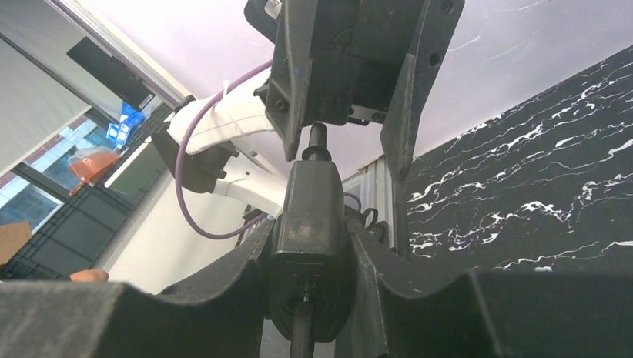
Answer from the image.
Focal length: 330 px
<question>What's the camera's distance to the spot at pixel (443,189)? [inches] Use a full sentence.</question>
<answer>Along the camera's viewing axis, the spot at pixel (443,189) is 25.1 in out.</answer>
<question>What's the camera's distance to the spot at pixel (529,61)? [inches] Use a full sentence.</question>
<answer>Along the camera's viewing axis, the spot at pixel (529,61) is 25.6 in out.</answer>
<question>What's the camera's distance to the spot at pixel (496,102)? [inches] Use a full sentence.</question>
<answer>Along the camera's viewing axis, the spot at pixel (496,102) is 28.0 in out.</answer>
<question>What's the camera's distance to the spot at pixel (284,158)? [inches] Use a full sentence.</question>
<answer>Along the camera's viewing axis, the spot at pixel (284,158) is 34.8 in out.</answer>
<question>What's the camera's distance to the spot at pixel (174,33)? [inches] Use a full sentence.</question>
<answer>Along the camera's viewing axis, the spot at pixel (174,33) is 27.9 in out.</answer>
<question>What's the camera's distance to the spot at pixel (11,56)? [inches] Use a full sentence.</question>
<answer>Along the camera's viewing axis, the spot at pixel (11,56) is 98.7 in out.</answer>
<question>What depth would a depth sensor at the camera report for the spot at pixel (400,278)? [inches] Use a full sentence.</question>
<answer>Along the camera's viewing axis, the spot at pixel (400,278) is 3.1 in out.</answer>
